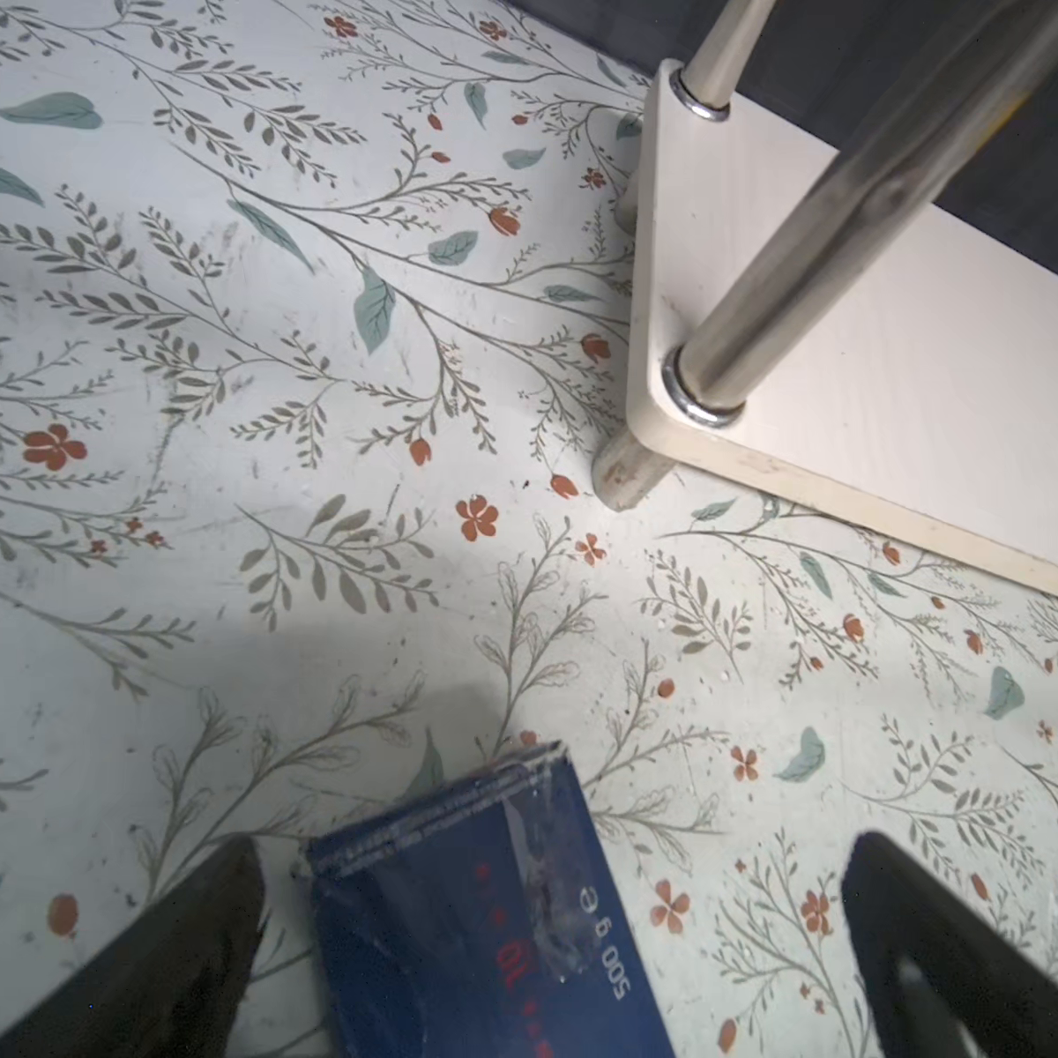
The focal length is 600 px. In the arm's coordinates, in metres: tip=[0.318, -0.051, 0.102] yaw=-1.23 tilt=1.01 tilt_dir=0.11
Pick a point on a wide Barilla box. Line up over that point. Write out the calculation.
Wide Barilla box: at (479, 957)
Spot straight below the gripper: (468, 874)
Gap right in the image ≈ 0.003 m
Gap up in the image ≈ -0.015 m
Image right, in the arm's axes = (cos(yaw), sin(yaw)) = (cos(-1.23), sin(-1.23)) = (0.334, -0.942)
Image up, in the arm's axes = (-sin(yaw), cos(yaw)) = (0.942, 0.334)
Move = gap right × image right + gap up × image up = 0.003 × (0.334, -0.942) + (-0.015) × (0.942, 0.334) = (-0.013, -0.008) m
Target = tip + move = (0.318, -0.051) + (-0.013, -0.008) = (0.305, -0.059) m
Distance to move = √((-0.013)² + (-0.008)²) = 0.015 m
Lined up before the move (within 0.02 m)? 0.015 < 0.02, so yes
